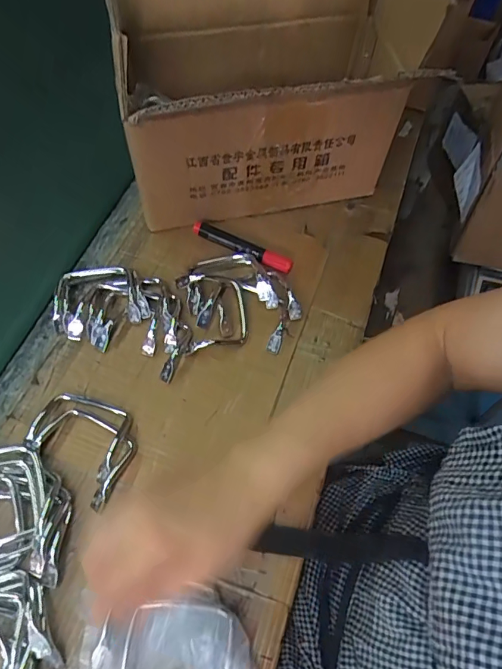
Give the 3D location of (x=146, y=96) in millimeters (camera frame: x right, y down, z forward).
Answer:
(-128, -289, 580)

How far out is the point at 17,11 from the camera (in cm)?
94.1

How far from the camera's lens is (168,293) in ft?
1.753

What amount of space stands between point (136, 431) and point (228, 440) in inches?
3.71

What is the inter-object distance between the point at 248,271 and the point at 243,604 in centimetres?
35.7

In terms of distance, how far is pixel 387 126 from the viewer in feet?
1.800

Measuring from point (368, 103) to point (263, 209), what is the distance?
16.9cm

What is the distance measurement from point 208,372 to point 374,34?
46.9 cm

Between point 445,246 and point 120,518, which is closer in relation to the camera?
point 120,518

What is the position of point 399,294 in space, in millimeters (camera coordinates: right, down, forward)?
(253, -66, 794)

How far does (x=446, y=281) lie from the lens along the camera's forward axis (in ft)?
3.044

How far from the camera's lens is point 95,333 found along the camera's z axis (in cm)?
50.0

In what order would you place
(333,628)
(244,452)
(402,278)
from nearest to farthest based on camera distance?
(244,452), (333,628), (402,278)

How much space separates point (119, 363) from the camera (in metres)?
0.497

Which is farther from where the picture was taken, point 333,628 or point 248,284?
point 248,284

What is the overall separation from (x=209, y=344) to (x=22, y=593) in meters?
0.284

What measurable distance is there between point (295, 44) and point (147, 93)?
20.0cm

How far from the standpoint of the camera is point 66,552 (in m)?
0.391

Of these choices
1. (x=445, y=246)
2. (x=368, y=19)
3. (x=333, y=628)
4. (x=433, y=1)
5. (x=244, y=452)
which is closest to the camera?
(x=244, y=452)

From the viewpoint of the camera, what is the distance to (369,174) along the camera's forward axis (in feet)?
1.990

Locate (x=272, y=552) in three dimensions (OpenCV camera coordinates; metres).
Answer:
(0.019, 0.195, 0.397)

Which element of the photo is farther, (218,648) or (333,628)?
(333,628)

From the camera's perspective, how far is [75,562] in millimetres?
384
